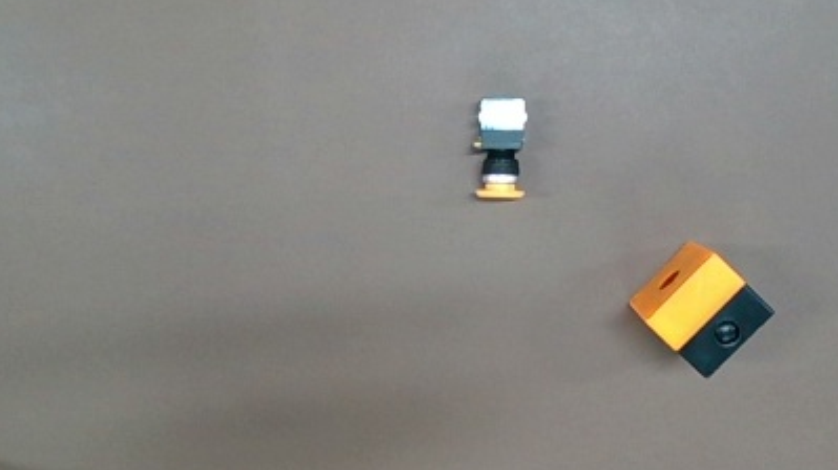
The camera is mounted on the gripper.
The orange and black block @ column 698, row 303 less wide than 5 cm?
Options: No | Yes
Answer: No
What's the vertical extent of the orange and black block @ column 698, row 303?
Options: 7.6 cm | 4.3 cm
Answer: 7.6 cm
